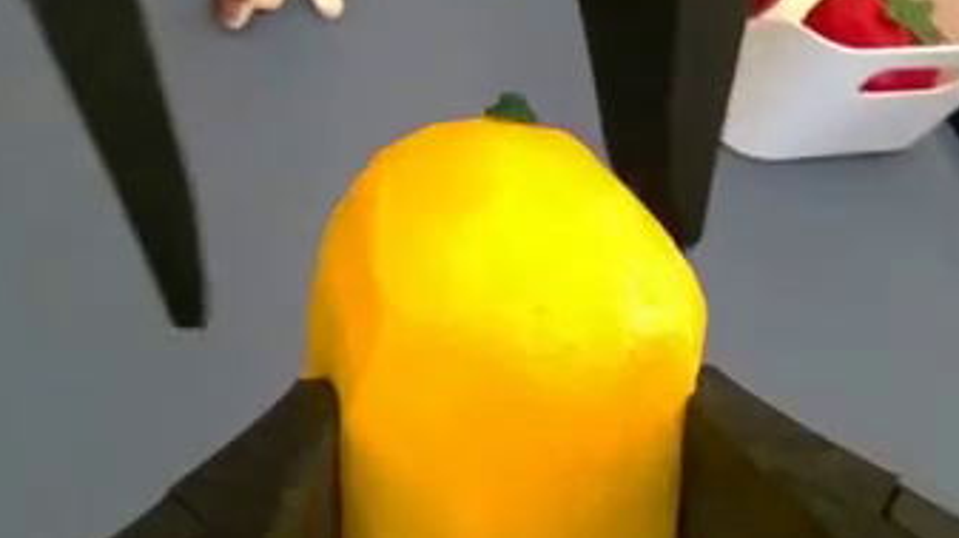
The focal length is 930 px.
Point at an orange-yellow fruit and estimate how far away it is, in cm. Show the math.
Pixel: (507, 325)
Edges: (342, 402), (678, 442)
Span in pixels = √((678 - 342)² + (442 - 402)²) = 338 px
Actual span ≈ 3.4 cm
Depth = focal length · actual span / span in pixels = 930 · 3.4 / 338 = 9.4 cm
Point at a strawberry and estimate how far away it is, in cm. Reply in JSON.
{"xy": [866, 15], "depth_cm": 41.9}
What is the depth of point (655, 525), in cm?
9.6
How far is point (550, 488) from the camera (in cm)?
9.3
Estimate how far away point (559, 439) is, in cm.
9.2
